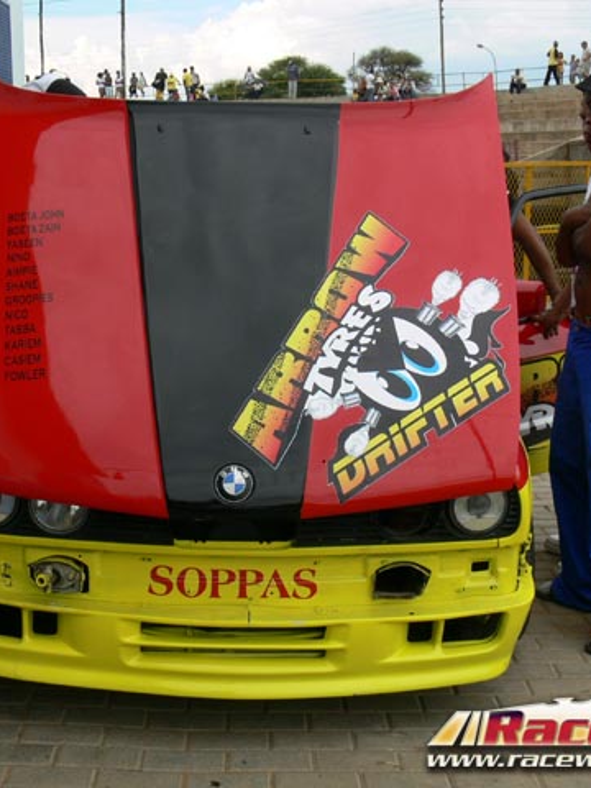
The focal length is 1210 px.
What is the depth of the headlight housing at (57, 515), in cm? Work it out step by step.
Edges: (28, 510), (87, 518)
Actual size ≈ 14.9 cm
Size in the image = √((87 - 28)² + (518 - 510)²) = 60 px
Depth = focal length × actual size / size in the image = 1210 × 14.9 / 60 = 300.5 cm
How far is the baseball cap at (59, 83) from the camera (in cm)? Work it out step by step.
Edges: (24, 87), (84, 92)
Actual size ≈ 17.2 cm
Size in the image = √((84 - 24)² + (92 - 87)²) = 60 px
Depth = focal length × actual size / size in the image = 1210 × 17.2 / 60 = 346.9 cm
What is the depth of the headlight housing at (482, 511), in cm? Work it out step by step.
Edges: (449, 512), (507, 512)
Actual size ≈ 14.6 cm
Size in the image = 507 - 449 = 58 px
Depth = focal length × actual size / size in the image = 1210 × 14.6 / 58 = 304.6 cm
